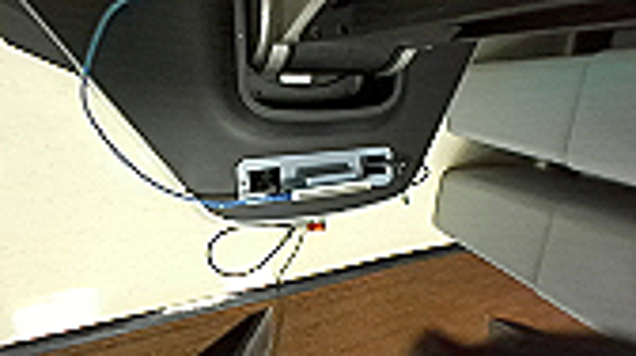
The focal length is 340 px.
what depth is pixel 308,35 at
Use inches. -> Roughly 11.9 inches.
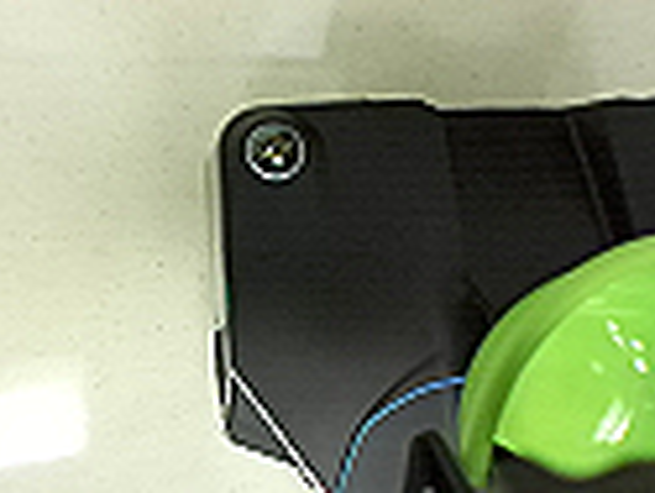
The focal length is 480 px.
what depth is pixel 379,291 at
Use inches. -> Roughly 17.2 inches.
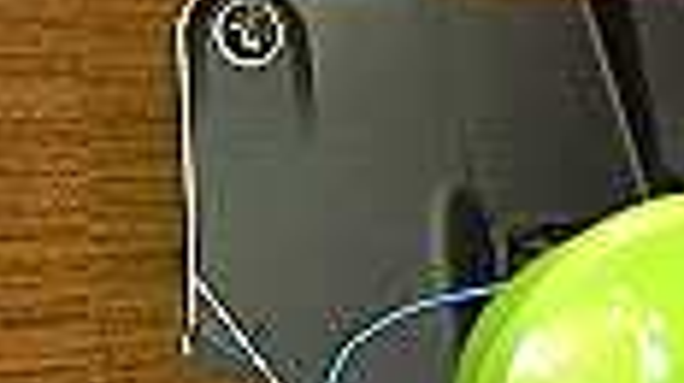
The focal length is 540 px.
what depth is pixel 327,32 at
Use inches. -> Roughly 18.1 inches.
